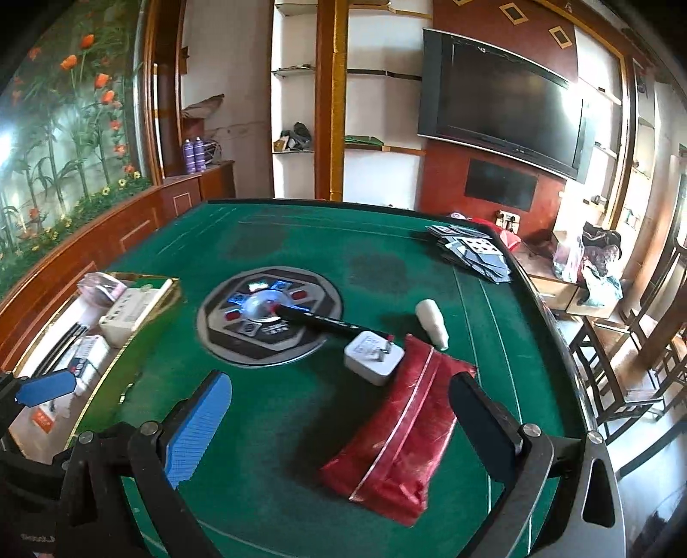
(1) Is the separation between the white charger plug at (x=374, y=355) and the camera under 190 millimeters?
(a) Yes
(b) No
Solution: b
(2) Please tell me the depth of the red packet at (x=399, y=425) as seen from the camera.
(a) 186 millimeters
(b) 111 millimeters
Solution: a
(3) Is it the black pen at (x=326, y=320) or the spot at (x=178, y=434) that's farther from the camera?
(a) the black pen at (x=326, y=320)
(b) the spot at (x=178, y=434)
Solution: a
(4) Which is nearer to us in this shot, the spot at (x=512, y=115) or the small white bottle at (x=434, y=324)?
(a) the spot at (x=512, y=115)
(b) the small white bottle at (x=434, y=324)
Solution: b
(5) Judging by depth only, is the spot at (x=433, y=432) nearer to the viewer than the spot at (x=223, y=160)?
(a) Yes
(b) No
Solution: a
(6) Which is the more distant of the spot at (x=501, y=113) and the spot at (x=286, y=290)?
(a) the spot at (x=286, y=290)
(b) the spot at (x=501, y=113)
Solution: b
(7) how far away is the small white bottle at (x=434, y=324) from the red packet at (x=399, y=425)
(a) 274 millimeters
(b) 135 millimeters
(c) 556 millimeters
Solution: b
